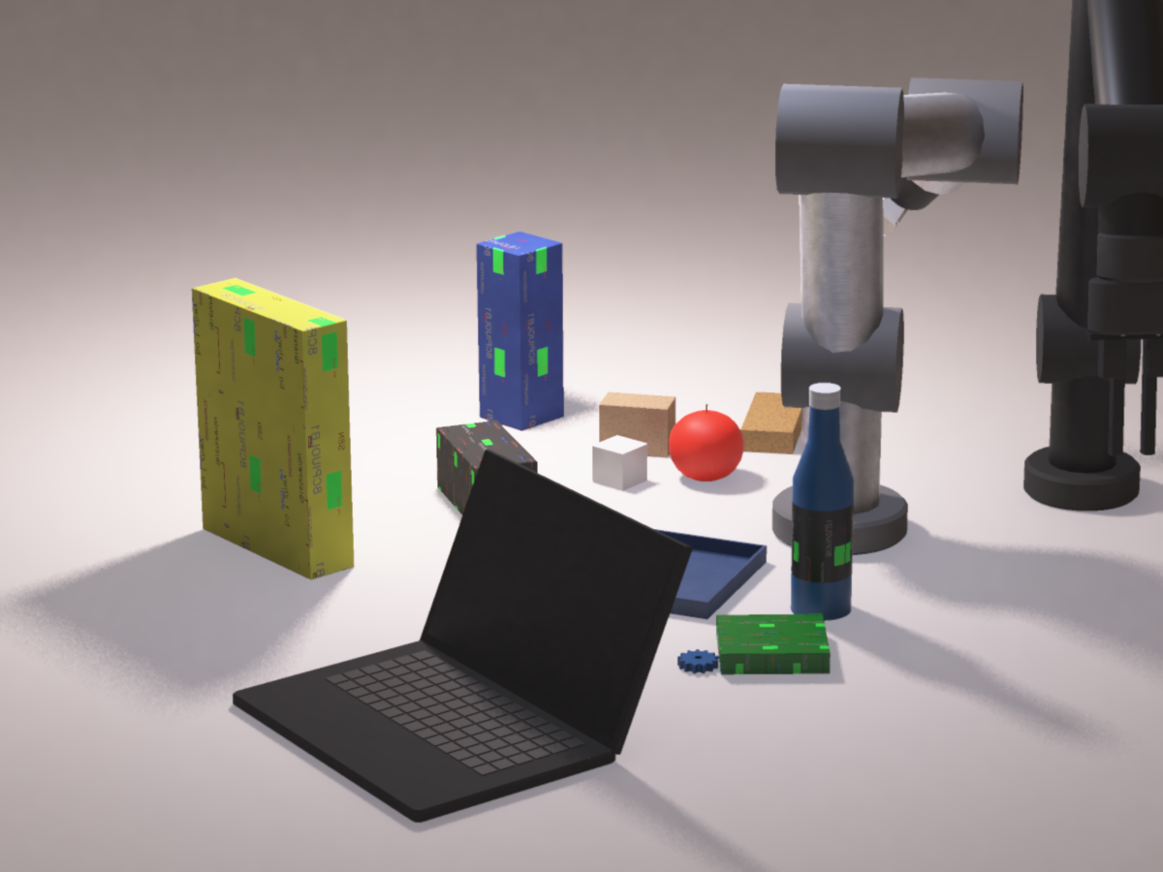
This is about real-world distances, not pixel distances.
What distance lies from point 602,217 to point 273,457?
134.1 centimetres

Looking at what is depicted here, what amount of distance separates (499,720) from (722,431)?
682 mm

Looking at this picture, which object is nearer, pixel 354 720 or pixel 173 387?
pixel 354 720

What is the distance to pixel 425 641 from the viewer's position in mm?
3299

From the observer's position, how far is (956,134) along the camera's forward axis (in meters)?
3.52

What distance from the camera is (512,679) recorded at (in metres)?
3.19

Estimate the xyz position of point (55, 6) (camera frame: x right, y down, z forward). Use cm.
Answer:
(-92.3, -75.4, 604.1)

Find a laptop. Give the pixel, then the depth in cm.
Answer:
[497,656], 321.3 cm

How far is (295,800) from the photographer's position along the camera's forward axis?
3.00 metres

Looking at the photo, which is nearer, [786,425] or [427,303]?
[786,425]

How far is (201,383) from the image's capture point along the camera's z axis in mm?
3561

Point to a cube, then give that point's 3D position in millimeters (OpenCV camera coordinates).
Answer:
(619, 463), at (41, 30, 3715)

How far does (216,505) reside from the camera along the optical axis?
3.59 m

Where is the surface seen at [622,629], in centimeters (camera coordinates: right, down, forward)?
(3.7, 17.3, 308.8)

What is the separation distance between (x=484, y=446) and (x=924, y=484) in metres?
0.48

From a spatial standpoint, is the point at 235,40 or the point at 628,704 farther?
the point at 235,40

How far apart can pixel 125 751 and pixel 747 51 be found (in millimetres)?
2822

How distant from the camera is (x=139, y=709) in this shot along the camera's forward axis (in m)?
3.19

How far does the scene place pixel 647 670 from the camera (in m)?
3.06
